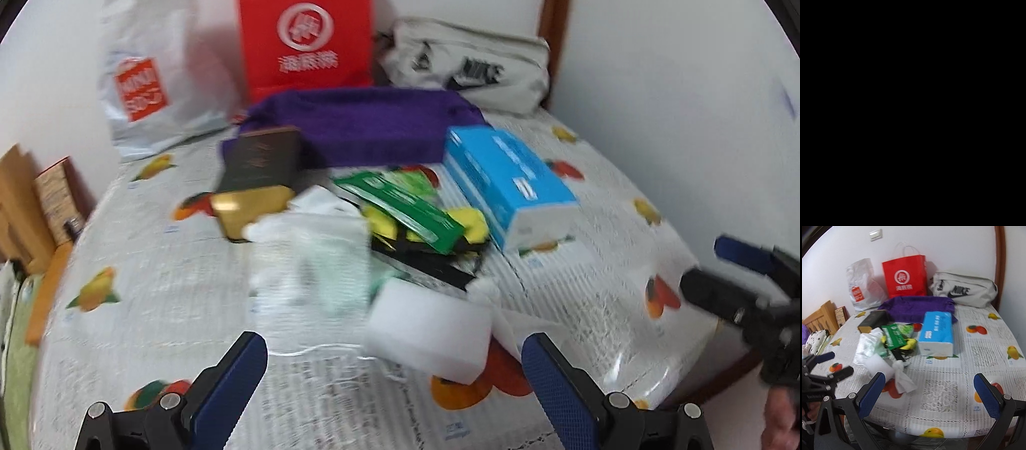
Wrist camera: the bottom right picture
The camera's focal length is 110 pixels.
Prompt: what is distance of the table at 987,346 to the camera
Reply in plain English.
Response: 30.9 centimeters.

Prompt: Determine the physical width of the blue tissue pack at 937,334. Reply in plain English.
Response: I'd estimate 8.9 centimeters.

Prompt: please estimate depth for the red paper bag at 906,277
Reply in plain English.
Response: Approximately 49.2 centimeters.

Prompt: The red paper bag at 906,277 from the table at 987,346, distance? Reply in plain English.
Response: roughly 51.8 centimeters

